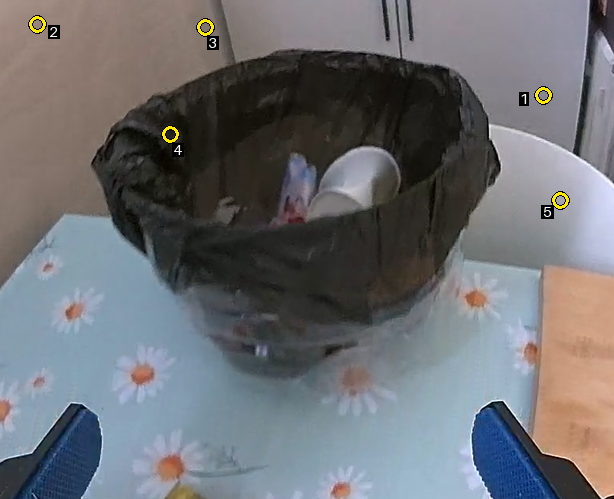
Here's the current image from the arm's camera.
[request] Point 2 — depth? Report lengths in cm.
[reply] 55.9 centimeters
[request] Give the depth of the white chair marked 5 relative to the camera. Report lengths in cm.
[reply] 45.2 centimeters
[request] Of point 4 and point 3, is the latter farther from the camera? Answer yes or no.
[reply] yes
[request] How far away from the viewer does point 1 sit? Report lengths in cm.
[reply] 115.3 centimeters
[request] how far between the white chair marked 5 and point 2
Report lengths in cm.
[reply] 69.4 centimeters
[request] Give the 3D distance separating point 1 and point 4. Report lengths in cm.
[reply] 113.4 centimeters
